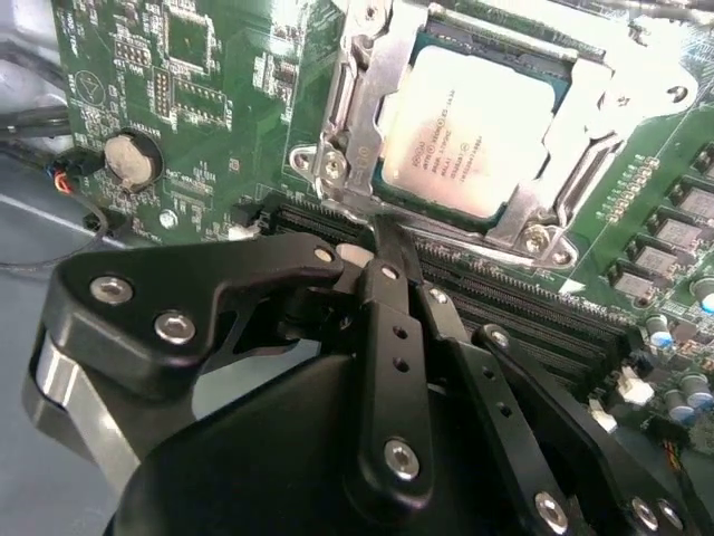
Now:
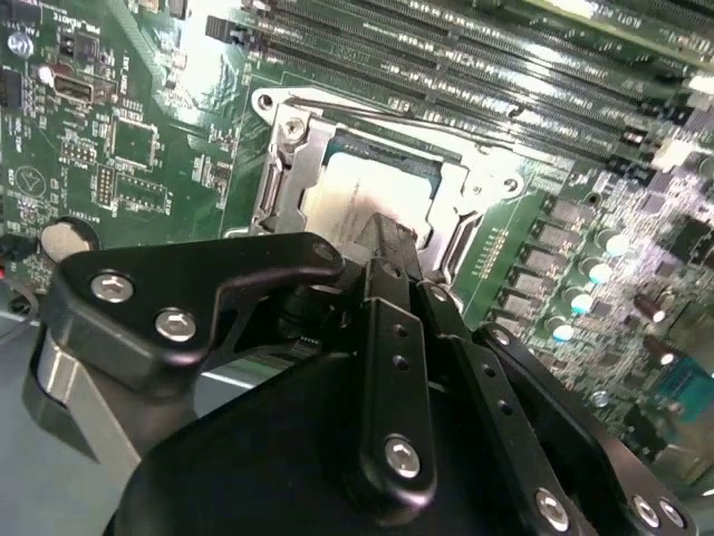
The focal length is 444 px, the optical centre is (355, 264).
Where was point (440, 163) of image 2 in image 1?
[571, 61]
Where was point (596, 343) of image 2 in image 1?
out of view
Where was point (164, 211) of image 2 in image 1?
[225, 123]
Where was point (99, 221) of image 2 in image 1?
[160, 134]
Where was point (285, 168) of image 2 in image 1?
[360, 69]
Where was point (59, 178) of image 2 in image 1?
[116, 83]
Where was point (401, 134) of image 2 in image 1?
[519, 18]
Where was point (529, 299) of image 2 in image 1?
[674, 253]
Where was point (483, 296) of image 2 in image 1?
[608, 245]
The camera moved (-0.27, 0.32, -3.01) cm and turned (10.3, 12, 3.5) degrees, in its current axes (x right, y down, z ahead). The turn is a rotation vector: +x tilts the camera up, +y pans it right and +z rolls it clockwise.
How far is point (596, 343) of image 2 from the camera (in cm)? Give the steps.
Same point in image 1: out of view, so can't triangulate
Estimated depth ≈ 19.3 cm
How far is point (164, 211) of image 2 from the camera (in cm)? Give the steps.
Same point in image 1: (225, 123)
Lens distortion: small
Corrected for the turn = (225, 123) rotated by (-10.3, -12, -3.5) degrees = (117, 210)
Shift in x = 117 - 164 = -47 px
Pixels from centre = 117 - 355 = -238 px
Depth = (focal length * move right - pixels from centre * move ahead) / shift = (444 * (-0.27) - (-238) * (-3.01)) / (-47) = (-119.88 - 716.38) / (-47) = -836.26 / (-47) = 17.8 cm
